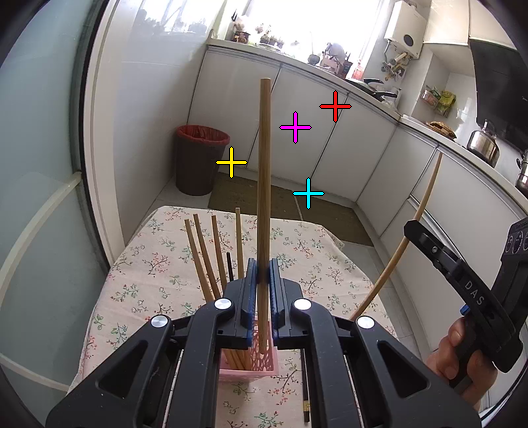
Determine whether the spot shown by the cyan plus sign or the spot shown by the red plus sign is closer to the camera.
the spot shown by the red plus sign
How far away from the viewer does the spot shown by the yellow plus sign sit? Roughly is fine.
116 cm
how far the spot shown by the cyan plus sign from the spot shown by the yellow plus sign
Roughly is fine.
54 cm
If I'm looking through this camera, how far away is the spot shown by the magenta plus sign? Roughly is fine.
104 cm
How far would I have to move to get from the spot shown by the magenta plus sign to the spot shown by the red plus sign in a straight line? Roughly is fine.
26 cm
